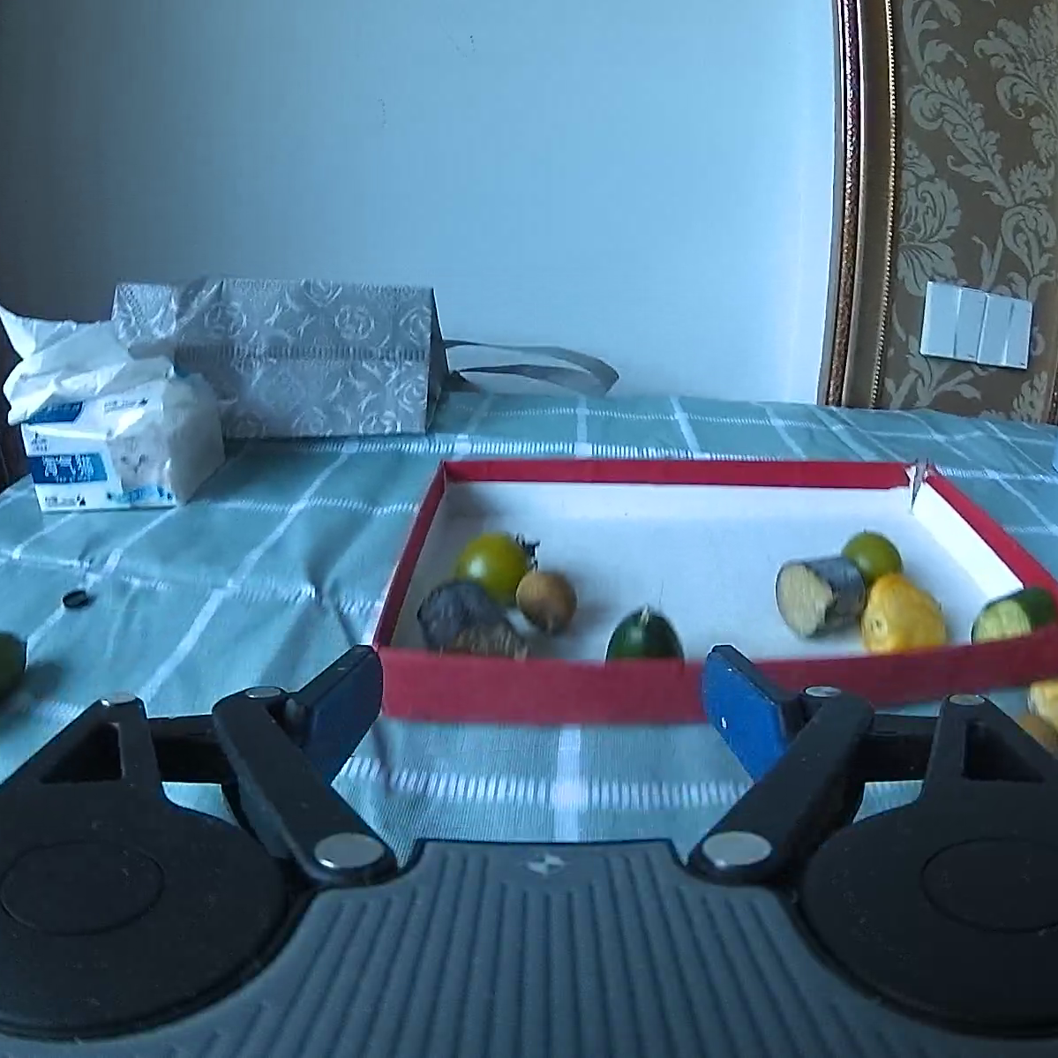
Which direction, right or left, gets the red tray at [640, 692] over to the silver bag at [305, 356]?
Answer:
left
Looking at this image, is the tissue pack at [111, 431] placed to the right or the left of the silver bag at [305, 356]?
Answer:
left
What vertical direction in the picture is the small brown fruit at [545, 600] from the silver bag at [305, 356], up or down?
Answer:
down
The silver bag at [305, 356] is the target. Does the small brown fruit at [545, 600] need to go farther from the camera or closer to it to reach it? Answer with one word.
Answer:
farther
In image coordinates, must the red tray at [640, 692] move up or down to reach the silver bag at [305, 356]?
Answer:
up
